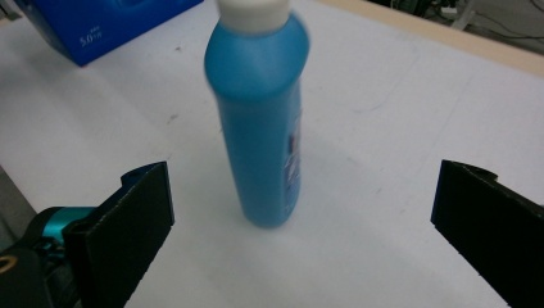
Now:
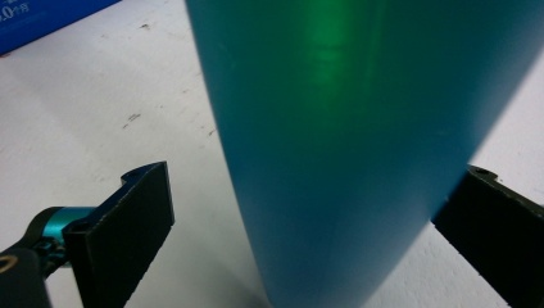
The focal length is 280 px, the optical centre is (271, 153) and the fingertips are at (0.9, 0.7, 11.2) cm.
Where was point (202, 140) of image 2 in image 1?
[215, 135]
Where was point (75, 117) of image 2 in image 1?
[135, 114]
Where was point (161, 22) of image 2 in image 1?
[189, 46]
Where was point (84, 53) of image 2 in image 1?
[136, 67]
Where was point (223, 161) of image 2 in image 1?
[226, 154]
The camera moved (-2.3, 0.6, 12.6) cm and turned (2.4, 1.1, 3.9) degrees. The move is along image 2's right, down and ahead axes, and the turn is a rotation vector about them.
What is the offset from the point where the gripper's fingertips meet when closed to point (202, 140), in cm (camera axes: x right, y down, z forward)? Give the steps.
In image 1: (215, 135)
Lens distortion: small, but the parallax is too slight for a reliable depth
Depth ≈ 19.1 cm
Right of the camera = (x - centre x) × depth / focal length = (202 - 271) × 19.1 / 280 = -4.7 cm
Down from the camera = (y - centre y) × depth / focal length = (140 - 153) × 19.1 / 280 = -0.9 cm
Offset = (right, down, depth) - fingertips = (-4.7, -0.9, 19.1) - (0.9, 0.7, 11.2) = (-5.6, -1.6, 7.9) cm
Between the fingers? no
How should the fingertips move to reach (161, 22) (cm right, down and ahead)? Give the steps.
In image 1: (189, 46)
Lens distortion: small
With the camera's turn undone = (189, 46) rotated by (-2.4, -1.1, -3.9) degrees = (178, 65)
Disparity in y = 65 - 22 = 43 px
Pixels from centre = 65 - 153 = -88 px
Depth = (focal length × move down - pixels from centre × move ahead) / disparity = (280 × 0.6 - (-88) × 12.6) / 43 = (168 - (-1108.8)) / 43 = 1276.8 / 43 = 29.7 cm
Right of the camera ≈ -11.9 cm
Down from the camera ≈ -14.1 cm
Offset = (right, down, depth) - fingertips = (-11.9, -14.1, 29.7) - (0.9, 0.7, 11.2) = (-12.8, -14.8, 18.5) cm
Between the fingers? no
